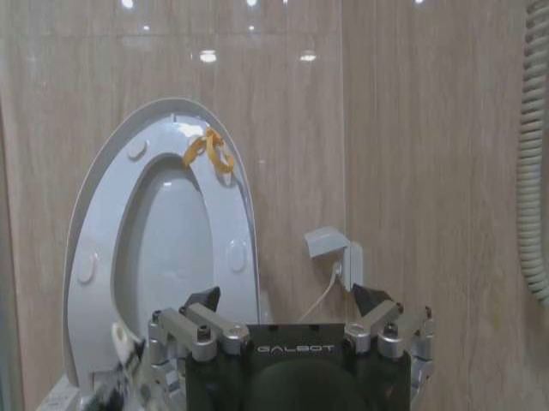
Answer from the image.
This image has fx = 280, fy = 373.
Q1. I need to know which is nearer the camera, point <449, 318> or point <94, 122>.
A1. Point <449, 318>.

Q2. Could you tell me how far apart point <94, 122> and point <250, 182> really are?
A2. Around 50.3cm.

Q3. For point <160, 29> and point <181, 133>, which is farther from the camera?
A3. Point <160, 29>.

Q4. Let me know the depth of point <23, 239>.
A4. Around 87.6cm.

